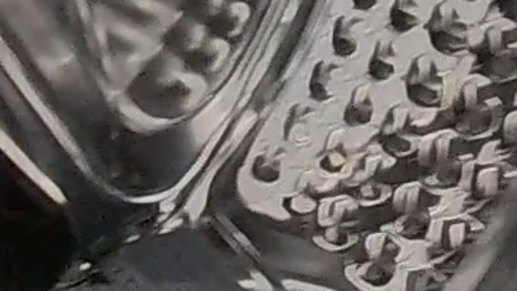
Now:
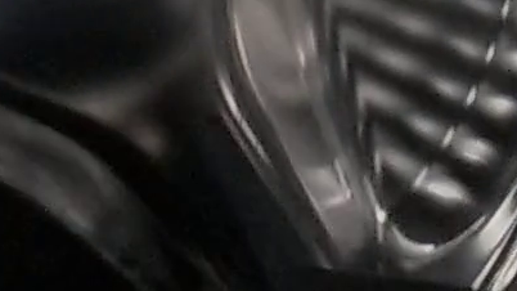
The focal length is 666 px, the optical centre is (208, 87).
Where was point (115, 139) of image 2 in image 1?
out of view
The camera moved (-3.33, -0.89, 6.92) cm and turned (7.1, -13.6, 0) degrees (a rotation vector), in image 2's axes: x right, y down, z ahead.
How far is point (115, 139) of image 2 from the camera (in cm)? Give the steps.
Match in image 1: out of view, so can't triangulate
Estimated depth ≈ 18.2 cm
